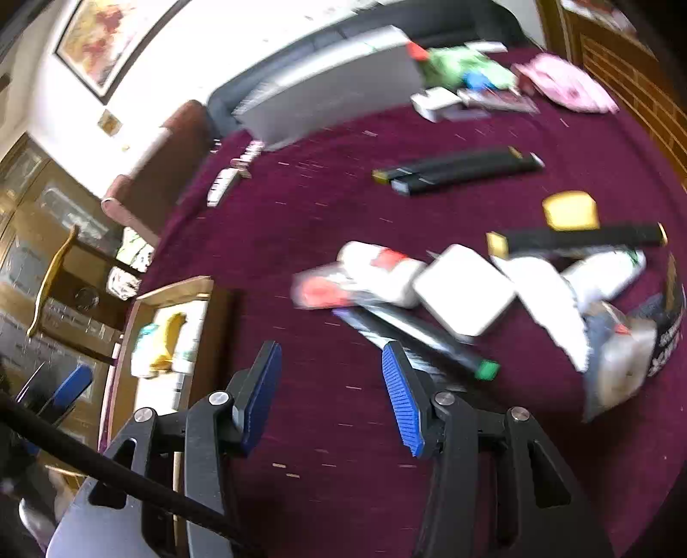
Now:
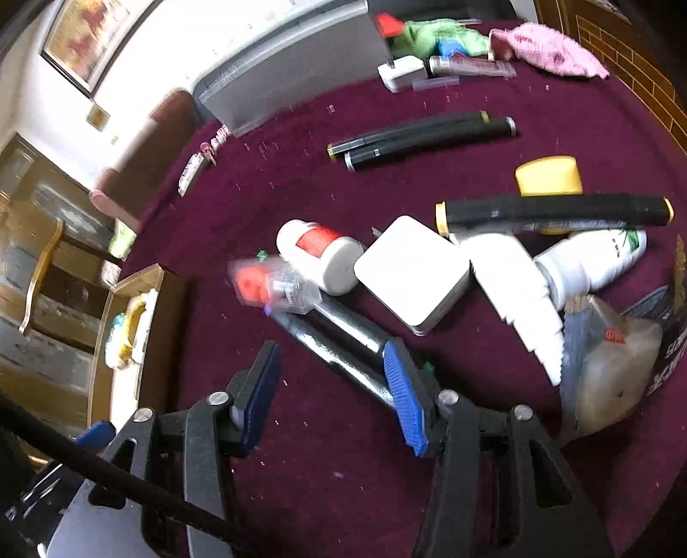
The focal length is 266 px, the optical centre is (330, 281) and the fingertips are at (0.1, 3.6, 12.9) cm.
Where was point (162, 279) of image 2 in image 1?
[210, 291]
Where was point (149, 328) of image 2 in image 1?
[198, 338]
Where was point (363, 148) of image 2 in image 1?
[410, 176]
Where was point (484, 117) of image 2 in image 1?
[515, 155]
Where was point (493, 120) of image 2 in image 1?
[523, 158]
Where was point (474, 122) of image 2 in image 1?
[506, 159]
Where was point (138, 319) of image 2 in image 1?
[178, 329]
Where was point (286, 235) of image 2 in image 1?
[352, 251]
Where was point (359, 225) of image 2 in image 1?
[413, 246]
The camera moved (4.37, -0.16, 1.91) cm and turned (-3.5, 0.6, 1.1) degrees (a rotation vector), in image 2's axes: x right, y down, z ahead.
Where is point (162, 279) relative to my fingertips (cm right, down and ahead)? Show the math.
Same point in image 1: (210, 291)
Lens distortion: too large to triangulate
Estimated depth ~ 23.0 cm
Right of the camera ~ -17.0 cm
Down from the camera ~ -0.3 cm
From the fingertips = (right, down, depth) - fingertips = (-17.0, -0.3, 23.0) - (0.1, 3.6, 12.9) = (-17.1, -3.9, 10.1) cm
Between the fingers? no
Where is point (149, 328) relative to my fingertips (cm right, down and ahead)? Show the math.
Same point in image 1: (198, 338)
Lens distortion: too large to triangulate
Estimated depth ~ 20.7 cm
Right of the camera ~ -17.3 cm
Down from the camera ~ 4.4 cm
From the fingertips = (right, down, depth) - fingertips = (-17.3, 4.4, 20.7) - (0.1, 3.6, 12.9) = (-17.4, 0.8, 7.8) cm
Between the fingers? no
